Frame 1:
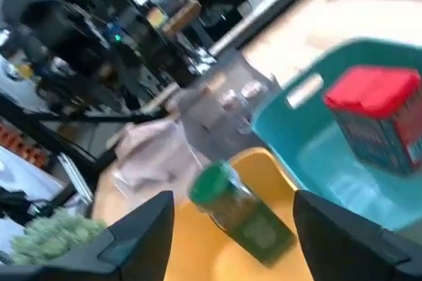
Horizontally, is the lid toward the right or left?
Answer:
right
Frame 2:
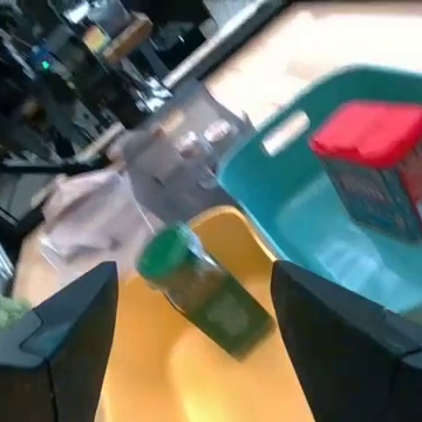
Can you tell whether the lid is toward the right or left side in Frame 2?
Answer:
right
